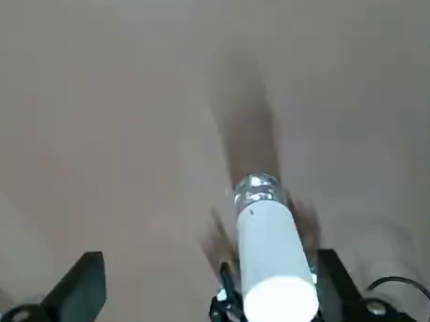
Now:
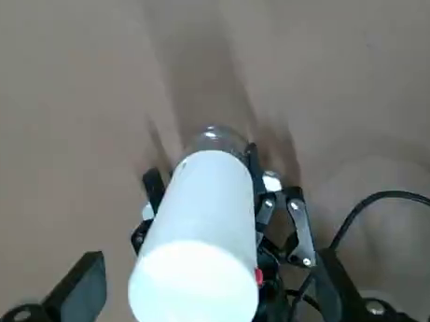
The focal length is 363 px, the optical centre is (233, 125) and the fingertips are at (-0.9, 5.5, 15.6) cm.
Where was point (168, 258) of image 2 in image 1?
[263, 293]
